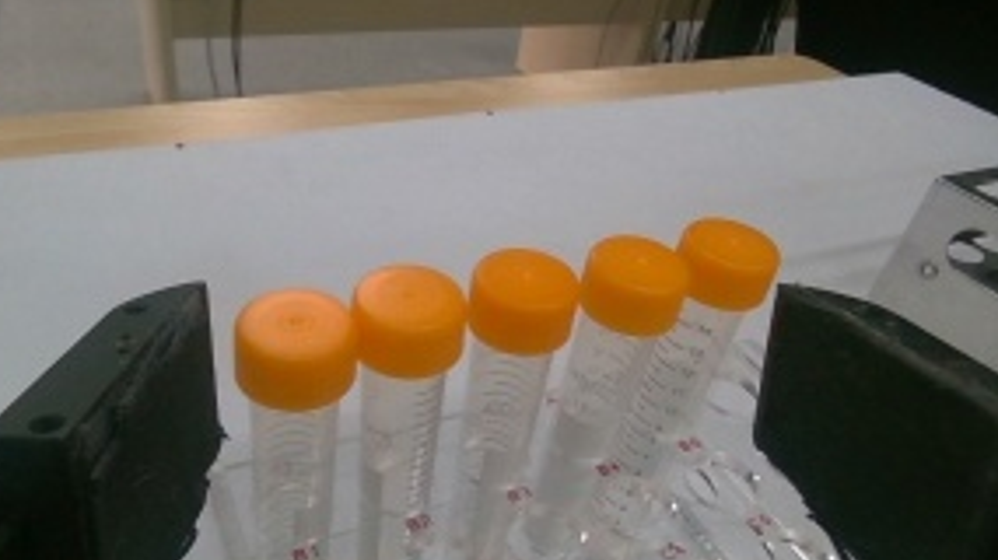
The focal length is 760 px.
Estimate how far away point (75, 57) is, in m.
2.296
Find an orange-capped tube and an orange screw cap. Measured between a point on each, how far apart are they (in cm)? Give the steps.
Orange-capped tube: pixel (407, 295), depth ≈ 13.7 cm
Orange screw cap: pixel (292, 327), depth ≈ 12.7 cm
Offset across the image ≈ 2.0 cm
Depth offset = 13.7 - 12.7 = 1.0 cm
Distance = √(offset across the image² + depth offset²) = √(2.0² + 1.0²) = 2.2 cm
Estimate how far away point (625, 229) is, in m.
0.401
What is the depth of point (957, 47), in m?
1.173
